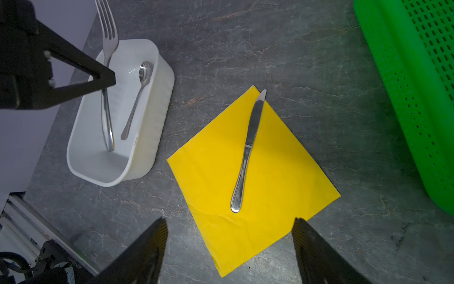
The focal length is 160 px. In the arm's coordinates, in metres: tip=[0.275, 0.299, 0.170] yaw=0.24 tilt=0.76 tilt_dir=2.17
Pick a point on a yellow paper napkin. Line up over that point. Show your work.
Yellow paper napkin: pixel (270, 196)
Where the gripper would land: (261, 196)
Gap right in the image ~ 0.014 m
Gap up in the image ~ 0.001 m
Image right, in the arm's axes = (cos(yaw), sin(yaw)) = (cos(0.24), sin(0.24)) = (0.971, 0.238)
Image up, in the arm's axes = (-sin(yaw), cos(yaw)) = (-0.238, 0.971)
Move = gap right * image right + gap up * image up = 0.014 * (0.971, 0.238) + 0.001 * (-0.238, 0.971) = (0.013, 0.004) m
Target = tip + move = (0.275, 0.299) + (0.013, 0.004) = (0.288, 0.303) m
Distance to move = sqrt(0.013**2 + 0.004**2) = 0.014 m
Lined up already (within 0.02 m)? 0.014 < 0.02, so yes
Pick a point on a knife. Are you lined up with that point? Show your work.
Knife: pixel (247, 152)
Where the gripper would land: (261, 196)
Gap right in the image ~ -0.018 m
Gap up in the image ~ 0.063 m
Image right, in the arm's axes = (cos(yaw), sin(yaw)) = (cos(0.24), sin(0.24)) = (0.971, 0.238)
Image up, in the arm's axes = (-sin(yaw), cos(yaw)) = (-0.238, 0.971)
Move = gap right * image right + gap up * image up = -0.018 * (0.971, 0.238) + 0.063 * (-0.238, 0.971) = (-0.032, 0.057) m
Target = tip + move = (0.275, 0.299) + (-0.032, 0.057) = (0.243, 0.356) m
Distance to move = sqrt((-0.032)**2 + 0.057**2) = 0.065 m
Lined up (within 0.02 m)? 0.065 >= 0.02, so no
